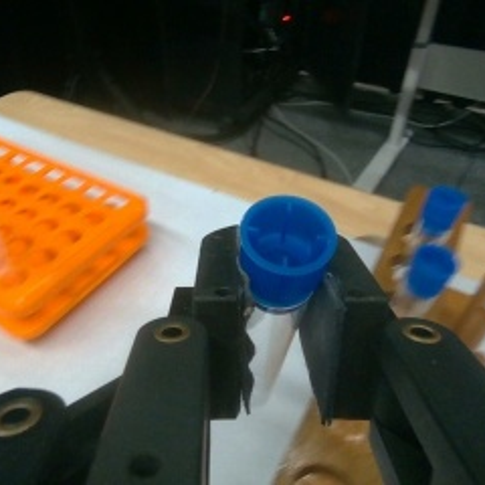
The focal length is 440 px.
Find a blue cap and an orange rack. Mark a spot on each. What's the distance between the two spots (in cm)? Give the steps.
Blue cap: at (289, 239), depth ≈ 9.0 cm
Orange rack: at (69, 219), depth ≈ 30.4 cm
Offset across the image ≈ 12.3 cm
Depth offset = 30.4 − 9.0 = 21.4 cm
Distance = √(offset across the image² + depth offset²) = √(12.3² + 21.4²) = 24.7 cm
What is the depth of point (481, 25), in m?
1.533
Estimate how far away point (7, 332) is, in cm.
27.4
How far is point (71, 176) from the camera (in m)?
0.345
